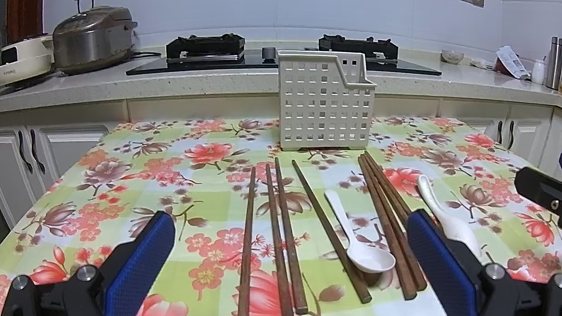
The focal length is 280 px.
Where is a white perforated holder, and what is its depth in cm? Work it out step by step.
Position in the image: (326, 90)
Opposite edges: (326, 51), (328, 147)
Size in pixels = √((328 - 326)² + (147 - 51)²) = 96 px
Actual size ≈ 14.8 cm
Distance from the camera = focal length × actual size / size in pixels = 280 × 14.8 / 96 = 43.2 cm
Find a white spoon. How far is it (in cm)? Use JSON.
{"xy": [457, 228], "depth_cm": 23.0}
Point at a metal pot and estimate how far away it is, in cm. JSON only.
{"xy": [93, 39], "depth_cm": 67.5}
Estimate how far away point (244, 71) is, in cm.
57.1
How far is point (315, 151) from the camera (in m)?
0.439
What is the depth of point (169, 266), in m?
0.207
